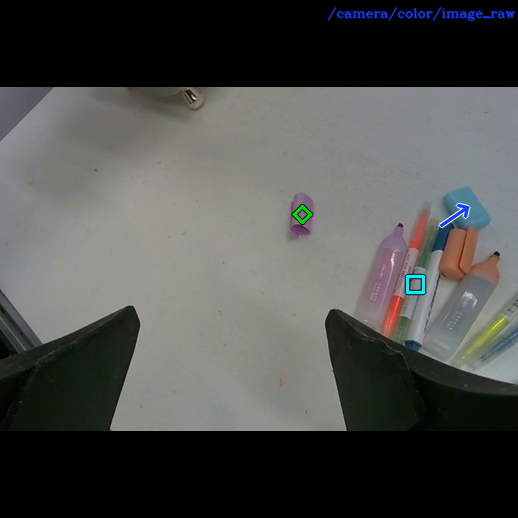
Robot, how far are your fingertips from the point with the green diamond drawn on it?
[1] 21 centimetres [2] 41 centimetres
[1]

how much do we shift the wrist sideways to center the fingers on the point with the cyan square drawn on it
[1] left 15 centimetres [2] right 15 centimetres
[2]

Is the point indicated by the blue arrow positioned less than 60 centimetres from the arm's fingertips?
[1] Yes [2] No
[1]

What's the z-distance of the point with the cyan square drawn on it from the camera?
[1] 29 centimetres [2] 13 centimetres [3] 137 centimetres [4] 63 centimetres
[1]

